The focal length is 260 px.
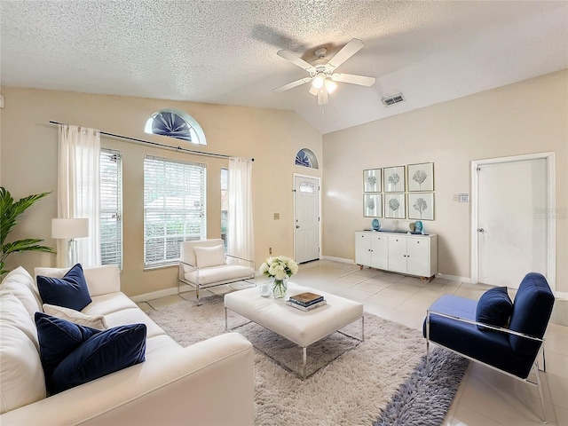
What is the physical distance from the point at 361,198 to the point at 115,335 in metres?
5.41

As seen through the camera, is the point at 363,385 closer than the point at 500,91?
Yes

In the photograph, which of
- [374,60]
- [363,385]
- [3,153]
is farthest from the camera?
[374,60]

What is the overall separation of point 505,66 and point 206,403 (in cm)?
527

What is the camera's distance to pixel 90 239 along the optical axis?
3164 millimetres

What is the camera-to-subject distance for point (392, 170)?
17.4 ft

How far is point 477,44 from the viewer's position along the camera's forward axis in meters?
3.34

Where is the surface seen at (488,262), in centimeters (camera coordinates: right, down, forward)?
(341, 82, 430)

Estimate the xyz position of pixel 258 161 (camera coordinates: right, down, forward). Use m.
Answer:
(-0.50, -1.03, 5.10)

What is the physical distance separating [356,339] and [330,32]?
3.18 metres

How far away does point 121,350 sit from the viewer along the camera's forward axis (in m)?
1.11

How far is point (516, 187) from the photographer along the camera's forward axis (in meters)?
4.02

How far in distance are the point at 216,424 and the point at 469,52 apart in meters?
4.86

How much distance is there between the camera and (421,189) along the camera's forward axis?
4.95 meters

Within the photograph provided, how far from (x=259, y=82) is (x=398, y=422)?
401cm

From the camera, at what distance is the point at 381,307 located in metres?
3.43

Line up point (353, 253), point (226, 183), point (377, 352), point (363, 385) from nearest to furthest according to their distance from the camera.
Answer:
1. point (363, 385)
2. point (377, 352)
3. point (226, 183)
4. point (353, 253)

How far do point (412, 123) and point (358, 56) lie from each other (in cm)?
225

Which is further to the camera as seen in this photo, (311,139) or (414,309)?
(311,139)

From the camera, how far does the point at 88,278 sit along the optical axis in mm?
2648

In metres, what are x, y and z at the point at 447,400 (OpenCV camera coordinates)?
(1.11, 1.27, 1.75)

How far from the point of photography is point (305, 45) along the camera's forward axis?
293 cm

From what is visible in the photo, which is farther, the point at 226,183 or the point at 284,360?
the point at 226,183
